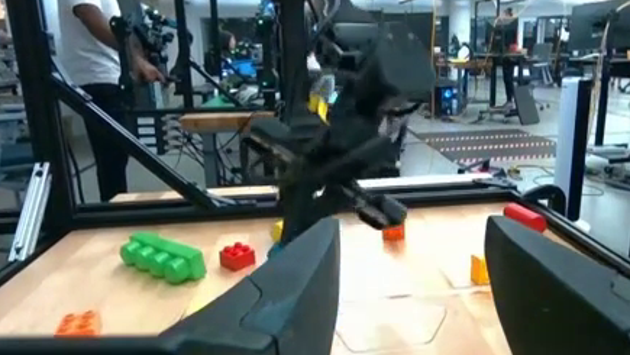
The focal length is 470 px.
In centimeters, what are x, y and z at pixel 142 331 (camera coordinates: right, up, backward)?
(-17.2, -15.5, -49.9)

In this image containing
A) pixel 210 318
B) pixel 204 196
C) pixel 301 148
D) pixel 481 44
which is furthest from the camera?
pixel 481 44

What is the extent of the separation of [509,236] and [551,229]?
0.651 meters

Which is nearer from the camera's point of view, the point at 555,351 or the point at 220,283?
the point at 555,351

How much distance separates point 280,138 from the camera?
0.455 m

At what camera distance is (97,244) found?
0.750 meters

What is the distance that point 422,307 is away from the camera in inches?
18.54

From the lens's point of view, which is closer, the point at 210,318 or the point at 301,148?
the point at 210,318

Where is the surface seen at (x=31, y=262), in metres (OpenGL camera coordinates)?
(-0.401, -0.121, -0.716)

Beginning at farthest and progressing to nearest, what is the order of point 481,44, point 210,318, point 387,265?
point 481,44, point 387,265, point 210,318

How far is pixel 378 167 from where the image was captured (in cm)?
42.4

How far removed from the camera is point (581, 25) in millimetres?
3972

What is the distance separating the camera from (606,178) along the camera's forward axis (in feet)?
11.829

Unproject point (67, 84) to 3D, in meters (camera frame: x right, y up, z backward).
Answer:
(-0.384, 0.146, -0.775)

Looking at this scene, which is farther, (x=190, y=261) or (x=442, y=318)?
(x=190, y=261)

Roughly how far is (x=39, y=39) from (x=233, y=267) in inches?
18.05

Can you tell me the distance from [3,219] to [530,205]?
87.9 cm

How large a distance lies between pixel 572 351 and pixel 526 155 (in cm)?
418.4

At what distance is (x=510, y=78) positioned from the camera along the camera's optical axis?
4862mm

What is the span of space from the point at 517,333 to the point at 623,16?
14.737 feet

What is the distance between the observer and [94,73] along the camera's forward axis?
8.286 feet

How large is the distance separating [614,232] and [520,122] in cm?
233.1

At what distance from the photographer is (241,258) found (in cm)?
62.3
